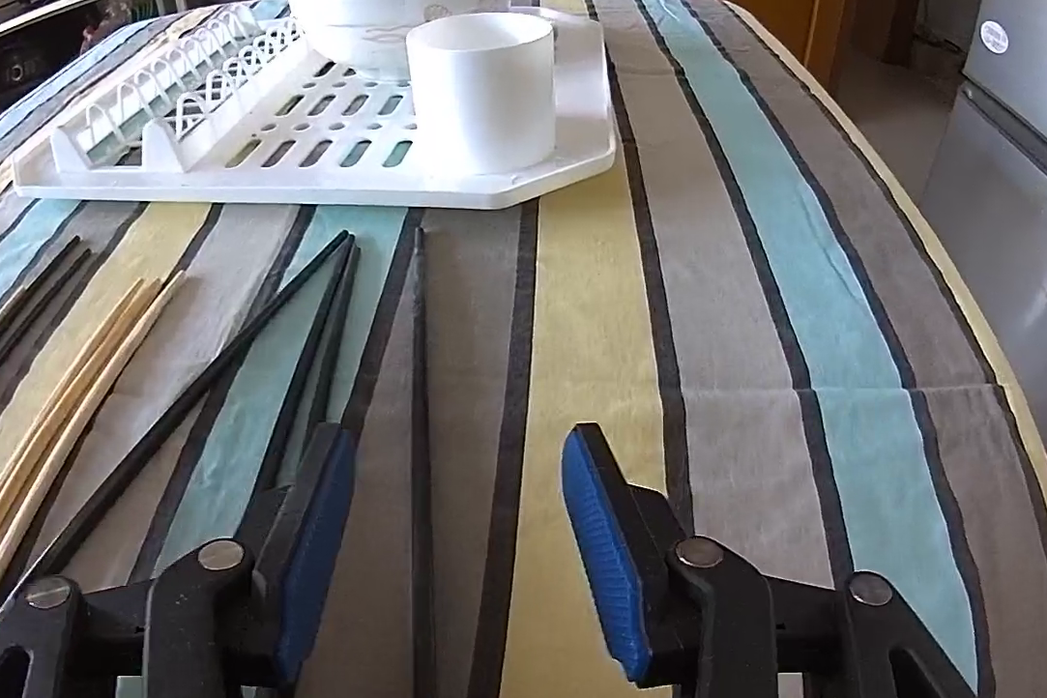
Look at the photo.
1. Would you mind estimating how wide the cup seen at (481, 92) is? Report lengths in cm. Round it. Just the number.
6
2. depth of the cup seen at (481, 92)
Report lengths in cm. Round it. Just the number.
24
